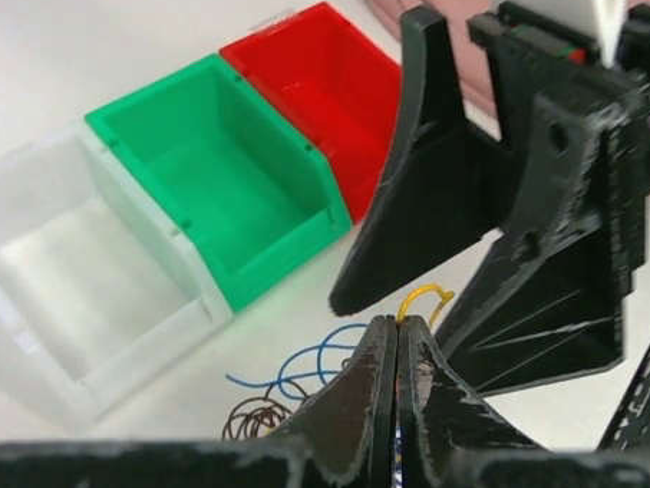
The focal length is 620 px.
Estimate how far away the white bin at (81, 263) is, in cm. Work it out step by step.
Real size ≈ 18.5 cm
Opposite edges: (8, 155), (156, 372)
Size in pixels = √((156 − 8)² + (372 − 155)²) = 263 px
Distance from the camera = focal length × real size / size in pixels = 620 × 18.5 / 263 = 43.6 cm
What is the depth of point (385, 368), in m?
0.104
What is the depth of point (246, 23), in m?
0.645
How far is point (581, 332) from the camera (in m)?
0.208
